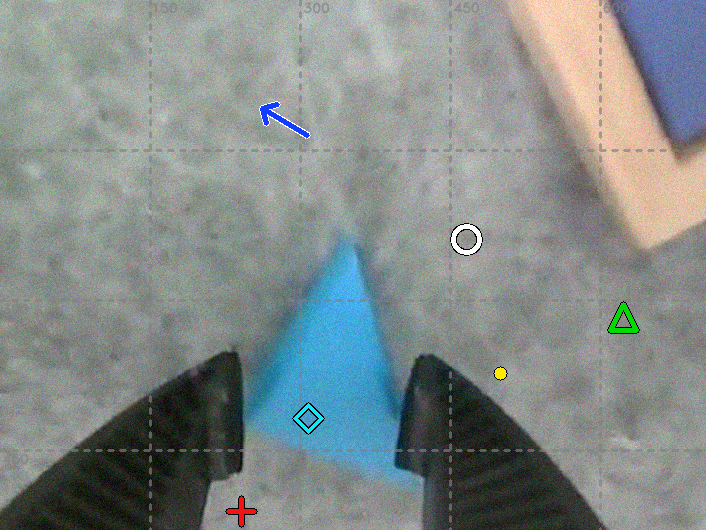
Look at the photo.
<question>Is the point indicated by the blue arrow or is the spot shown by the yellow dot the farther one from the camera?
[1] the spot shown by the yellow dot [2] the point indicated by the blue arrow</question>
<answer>[1] the spot shown by the yellow dot</answer>
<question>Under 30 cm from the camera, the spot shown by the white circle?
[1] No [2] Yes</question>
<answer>[2] Yes</answer>
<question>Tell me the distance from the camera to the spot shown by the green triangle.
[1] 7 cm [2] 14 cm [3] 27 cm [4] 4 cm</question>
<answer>[2] 14 cm</answer>
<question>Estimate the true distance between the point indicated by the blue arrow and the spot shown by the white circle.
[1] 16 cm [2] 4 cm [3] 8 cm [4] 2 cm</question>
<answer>[2] 4 cm</answer>
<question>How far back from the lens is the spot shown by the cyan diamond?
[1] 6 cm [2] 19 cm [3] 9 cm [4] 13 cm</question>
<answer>[4] 13 cm</answer>
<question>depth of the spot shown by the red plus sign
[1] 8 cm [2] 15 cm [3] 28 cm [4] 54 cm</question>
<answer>[2] 15 cm</answer>
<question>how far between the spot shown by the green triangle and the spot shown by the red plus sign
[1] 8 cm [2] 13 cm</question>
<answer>[1] 8 cm</answer>
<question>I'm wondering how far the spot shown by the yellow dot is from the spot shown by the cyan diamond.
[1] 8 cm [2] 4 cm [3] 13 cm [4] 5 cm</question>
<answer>[2] 4 cm</answer>
